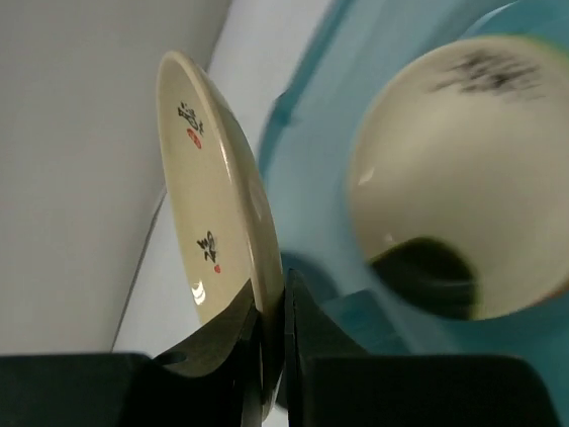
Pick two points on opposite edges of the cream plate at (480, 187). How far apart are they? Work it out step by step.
Real span ≈ 14.4 cm
Edges: (481, 37), (481, 318)
Span in the image = 318 - 37 = 281 px
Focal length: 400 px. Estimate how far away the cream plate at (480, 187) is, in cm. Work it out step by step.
Distance = focal length * real span / span in the image = 400 * 14.4 / 281 = 20.5 cm
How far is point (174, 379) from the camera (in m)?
0.038
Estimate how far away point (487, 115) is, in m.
0.206
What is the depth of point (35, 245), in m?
0.640
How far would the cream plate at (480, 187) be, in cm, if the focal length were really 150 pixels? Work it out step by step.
Distance = focal length * real span / span in the image = 150 * 14.4 / 281 = 7.7 cm
